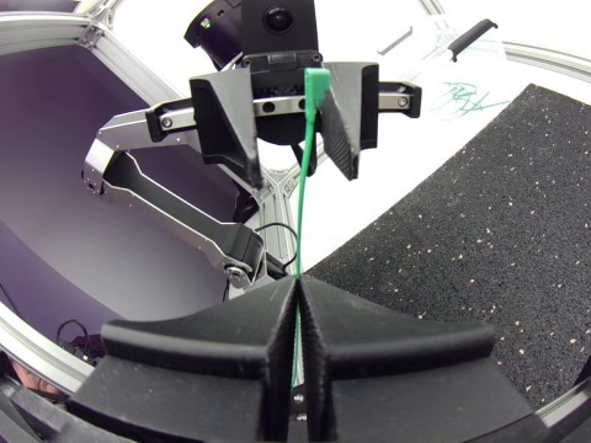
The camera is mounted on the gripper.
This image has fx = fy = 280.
From where this photo was taken, how far away is the point at (64, 191)?
Answer: 1165 millimetres
Distance of the point at (347, 300) from camera < 40 millimetres? Return a boolean.
Answer: false
Tell me the distance from the viewpoint to the point at (101, 217).
Answer: 1335 millimetres
How much distance separates the camera from the point at (468, 43)?
Answer: 282 millimetres
What distance is the point at (363, 229) from the camera at?
Answer: 474 millimetres
I want to know how far the point at (425, 197) is from the camera.
Answer: 411 millimetres
